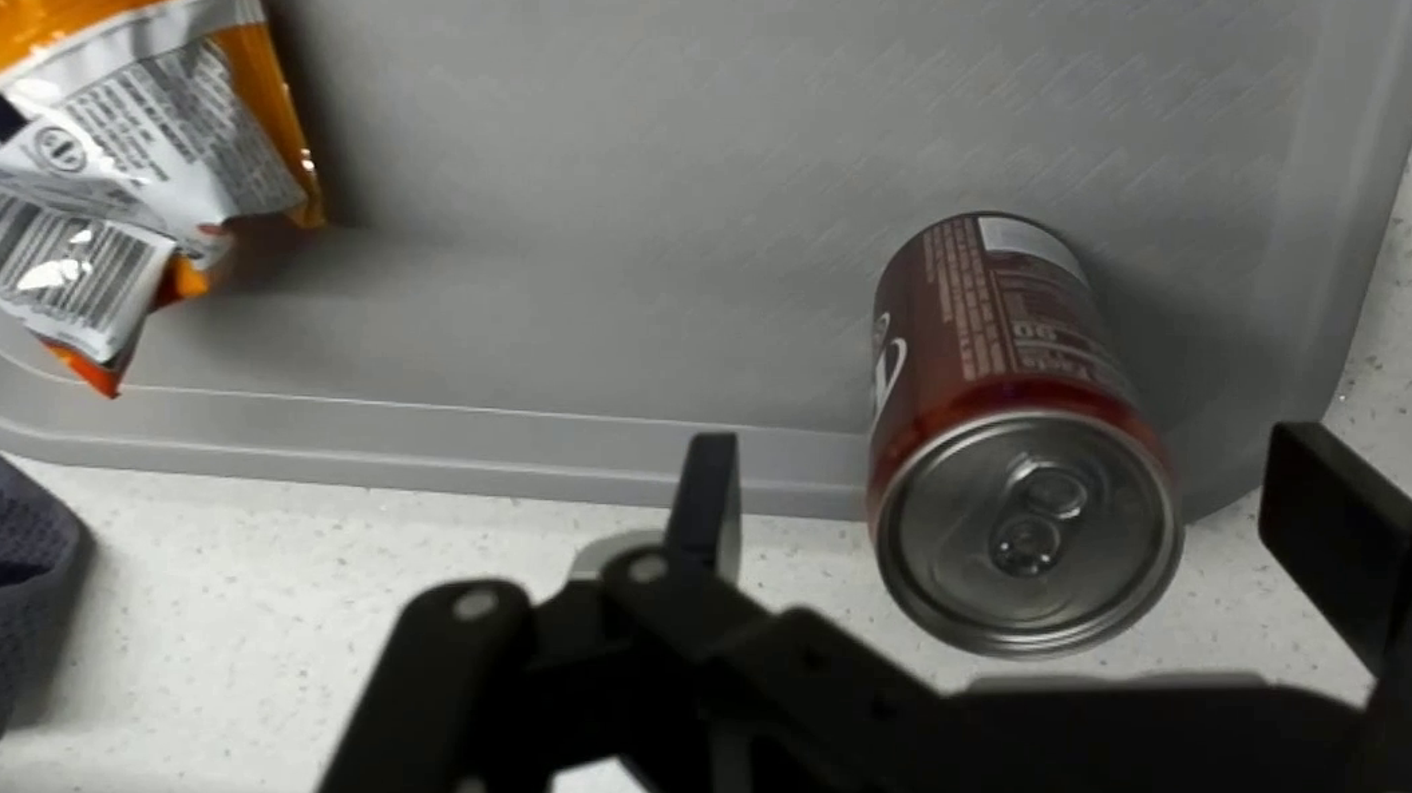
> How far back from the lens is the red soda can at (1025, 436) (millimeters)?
166 millimeters
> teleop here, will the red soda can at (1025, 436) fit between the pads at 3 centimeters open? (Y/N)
N
